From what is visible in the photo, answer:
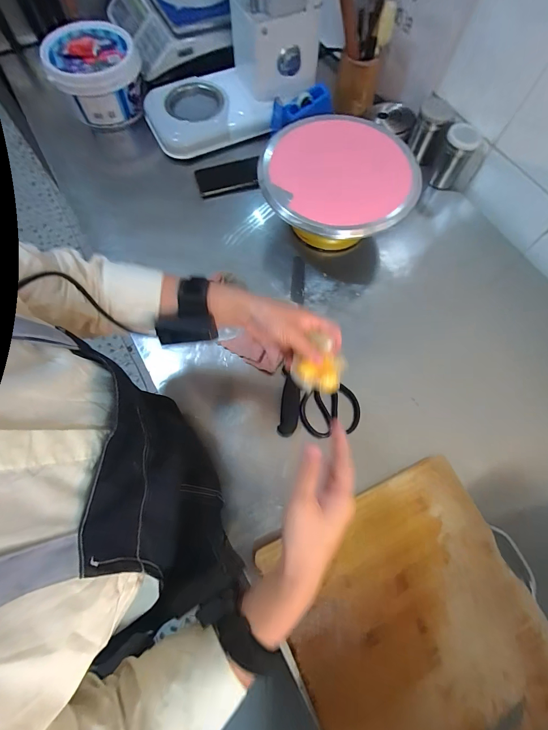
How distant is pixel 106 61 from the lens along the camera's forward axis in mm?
709

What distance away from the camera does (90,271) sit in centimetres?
37.4

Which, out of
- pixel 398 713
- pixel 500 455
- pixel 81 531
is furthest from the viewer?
pixel 500 455

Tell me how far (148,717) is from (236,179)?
850 millimetres

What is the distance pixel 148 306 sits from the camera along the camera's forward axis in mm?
399

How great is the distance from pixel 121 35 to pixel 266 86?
0.324m

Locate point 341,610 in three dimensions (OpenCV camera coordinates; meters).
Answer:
(0.095, 0.347, 0.471)

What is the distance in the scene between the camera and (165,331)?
0.392 m

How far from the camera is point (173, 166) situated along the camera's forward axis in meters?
0.783

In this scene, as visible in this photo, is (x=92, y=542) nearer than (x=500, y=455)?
Yes

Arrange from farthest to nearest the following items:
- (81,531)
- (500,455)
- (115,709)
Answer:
1. (500,455)
2. (115,709)
3. (81,531)

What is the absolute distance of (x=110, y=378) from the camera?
0.976 ft

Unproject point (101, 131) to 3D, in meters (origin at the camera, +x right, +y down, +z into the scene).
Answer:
(-0.418, -0.565, 0.806)

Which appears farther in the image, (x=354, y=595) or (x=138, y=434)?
(x=354, y=595)

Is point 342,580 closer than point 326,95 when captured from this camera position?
Yes

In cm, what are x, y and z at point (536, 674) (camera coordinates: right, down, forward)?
(35.5, 41.7, 45.0)

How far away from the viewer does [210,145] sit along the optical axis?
2.510 feet

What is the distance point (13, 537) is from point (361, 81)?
955mm

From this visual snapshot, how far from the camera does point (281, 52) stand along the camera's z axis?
69.7 cm

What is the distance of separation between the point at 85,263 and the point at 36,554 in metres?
0.298

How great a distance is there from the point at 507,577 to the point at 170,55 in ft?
4.065

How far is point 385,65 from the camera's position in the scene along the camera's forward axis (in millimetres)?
814

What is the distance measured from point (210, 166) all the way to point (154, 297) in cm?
53.5
